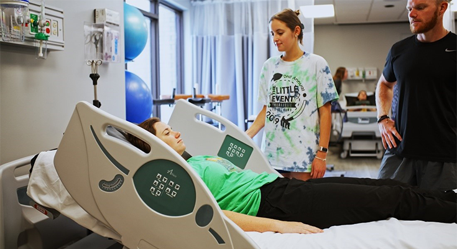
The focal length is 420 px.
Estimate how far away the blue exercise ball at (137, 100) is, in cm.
296.3
